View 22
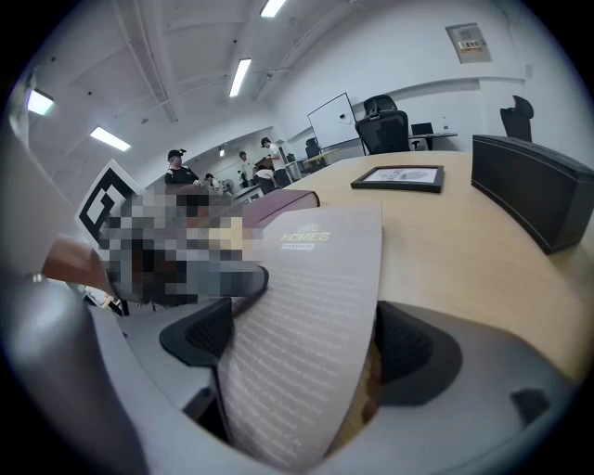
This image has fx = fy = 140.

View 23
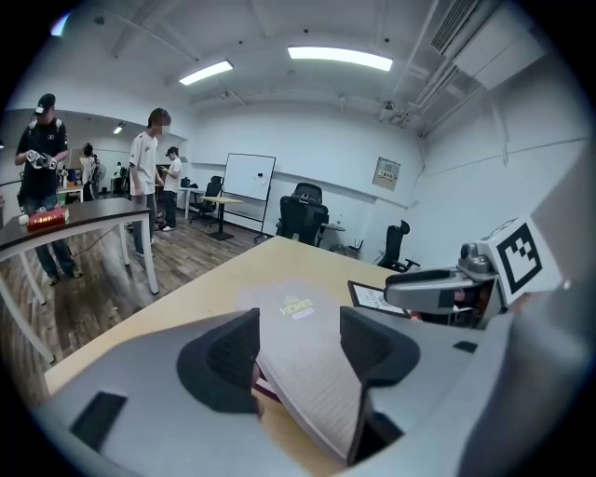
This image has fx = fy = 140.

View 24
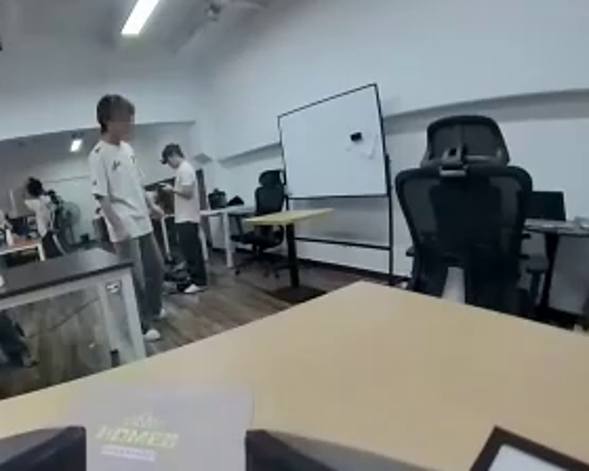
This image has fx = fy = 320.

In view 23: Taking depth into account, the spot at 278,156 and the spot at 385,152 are 6.9 feet apart.
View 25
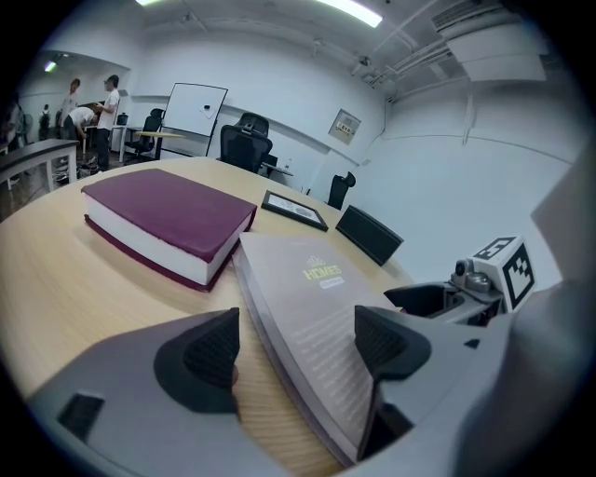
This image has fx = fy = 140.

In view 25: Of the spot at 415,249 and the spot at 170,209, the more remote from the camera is the spot at 415,249.
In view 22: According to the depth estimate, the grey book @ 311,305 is 0.3 feet from the camera.
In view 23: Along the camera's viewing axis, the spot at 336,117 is 7.1 feet out.
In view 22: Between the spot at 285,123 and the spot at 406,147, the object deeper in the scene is the spot at 285,123.
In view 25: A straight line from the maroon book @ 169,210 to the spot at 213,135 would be 9.9 feet long.
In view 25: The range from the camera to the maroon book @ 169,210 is 0.4 feet.
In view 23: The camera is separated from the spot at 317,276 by 1.7 feet.
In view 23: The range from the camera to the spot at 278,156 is 8.6 feet.
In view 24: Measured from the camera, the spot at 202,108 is 15.4 feet away.
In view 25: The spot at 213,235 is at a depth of 0.4 feet.
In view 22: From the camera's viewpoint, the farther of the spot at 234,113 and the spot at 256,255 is the spot at 234,113.
